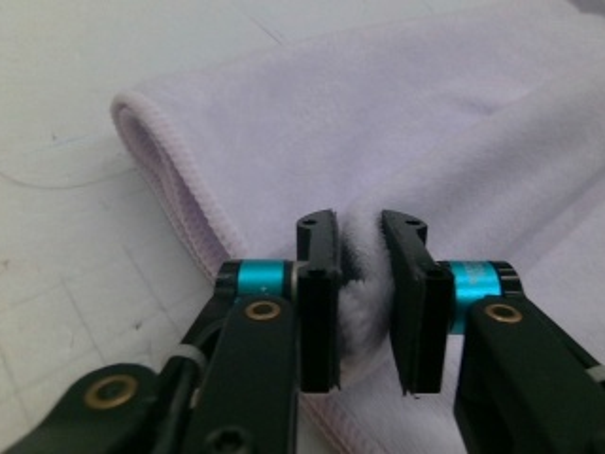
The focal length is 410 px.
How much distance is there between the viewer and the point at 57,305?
121 mm

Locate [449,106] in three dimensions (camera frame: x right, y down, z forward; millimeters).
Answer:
(73, -60, 202)

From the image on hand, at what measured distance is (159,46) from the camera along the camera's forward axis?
20.3 centimetres

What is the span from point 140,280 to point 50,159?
0.062 meters

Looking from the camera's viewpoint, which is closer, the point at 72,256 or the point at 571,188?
the point at 72,256

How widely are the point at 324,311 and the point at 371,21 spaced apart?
235 mm

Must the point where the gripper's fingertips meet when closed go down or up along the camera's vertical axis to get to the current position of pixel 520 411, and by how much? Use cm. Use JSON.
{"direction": "down", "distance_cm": 1.7}

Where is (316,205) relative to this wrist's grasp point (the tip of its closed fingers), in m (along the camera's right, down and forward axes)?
(-0.009, -0.015, 0.024)

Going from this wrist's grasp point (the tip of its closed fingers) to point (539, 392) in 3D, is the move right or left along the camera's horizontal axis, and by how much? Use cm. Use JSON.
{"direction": "right", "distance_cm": 1.7}

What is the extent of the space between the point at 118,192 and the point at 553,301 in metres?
0.161

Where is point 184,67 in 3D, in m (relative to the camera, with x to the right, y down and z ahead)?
(-0.056, -0.076, 0.196)

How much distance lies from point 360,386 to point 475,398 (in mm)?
32

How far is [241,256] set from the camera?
0.100 m

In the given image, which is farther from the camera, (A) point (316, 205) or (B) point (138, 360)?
(A) point (316, 205)

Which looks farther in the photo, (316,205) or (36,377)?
(316,205)

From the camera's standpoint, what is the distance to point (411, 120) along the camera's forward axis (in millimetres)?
190

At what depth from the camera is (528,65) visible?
24.3 centimetres

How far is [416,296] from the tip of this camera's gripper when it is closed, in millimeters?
38

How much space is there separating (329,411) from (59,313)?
0.082 m

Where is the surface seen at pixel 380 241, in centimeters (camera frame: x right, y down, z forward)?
(1.9, 0.3, 9.8)

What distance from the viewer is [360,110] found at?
0.183 metres

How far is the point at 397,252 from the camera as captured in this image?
0.088 m

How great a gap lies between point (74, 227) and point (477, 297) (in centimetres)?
12.4

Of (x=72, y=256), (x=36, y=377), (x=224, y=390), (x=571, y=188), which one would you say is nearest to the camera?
(x=224, y=390)

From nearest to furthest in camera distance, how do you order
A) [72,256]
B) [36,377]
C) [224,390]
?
1. [224,390]
2. [36,377]
3. [72,256]

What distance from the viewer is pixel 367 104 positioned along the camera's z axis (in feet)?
0.613

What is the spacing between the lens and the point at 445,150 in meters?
0.136
